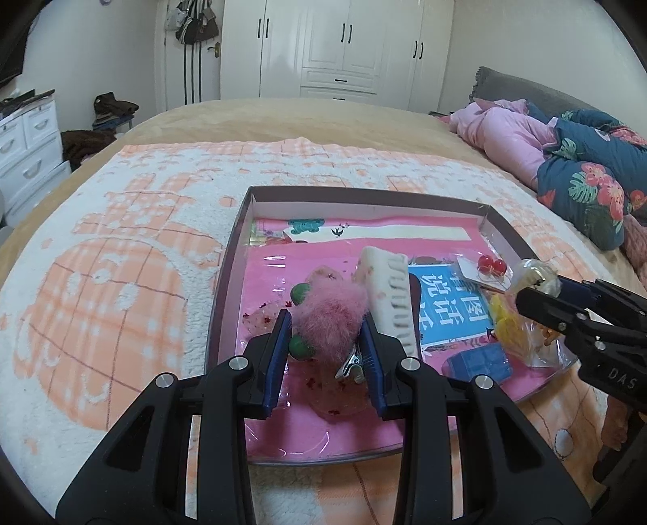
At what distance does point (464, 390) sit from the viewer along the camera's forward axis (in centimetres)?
6.3

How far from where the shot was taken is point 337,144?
0.49 metres

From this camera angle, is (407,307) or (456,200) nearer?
(407,307)

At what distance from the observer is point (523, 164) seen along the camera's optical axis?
559 millimetres

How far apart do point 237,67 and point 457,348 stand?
8.667 feet

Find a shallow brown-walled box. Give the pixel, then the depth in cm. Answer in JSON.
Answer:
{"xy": [364, 193], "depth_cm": 25.3}

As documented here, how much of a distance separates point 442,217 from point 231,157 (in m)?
0.34

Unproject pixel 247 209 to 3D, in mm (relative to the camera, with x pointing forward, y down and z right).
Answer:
(219, -44, -70)

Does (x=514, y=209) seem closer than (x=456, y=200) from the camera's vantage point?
No

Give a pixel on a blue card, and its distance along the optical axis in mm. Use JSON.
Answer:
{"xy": [449, 306], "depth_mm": 187}

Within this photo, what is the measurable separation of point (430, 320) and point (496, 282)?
0.298ft

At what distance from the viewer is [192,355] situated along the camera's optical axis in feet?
0.45

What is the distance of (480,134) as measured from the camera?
74.1 centimetres

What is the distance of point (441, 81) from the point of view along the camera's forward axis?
2.06 metres

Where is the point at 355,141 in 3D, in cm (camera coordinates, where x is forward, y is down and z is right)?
(52.8, -26.7, 7.4)

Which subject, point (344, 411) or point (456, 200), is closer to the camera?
point (344, 411)

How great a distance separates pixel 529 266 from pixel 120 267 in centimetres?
33.1

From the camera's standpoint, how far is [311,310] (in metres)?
0.10

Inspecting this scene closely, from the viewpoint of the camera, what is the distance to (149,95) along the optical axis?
6.251ft

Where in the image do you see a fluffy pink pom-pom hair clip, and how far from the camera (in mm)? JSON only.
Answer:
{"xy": [330, 314], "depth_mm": 93}
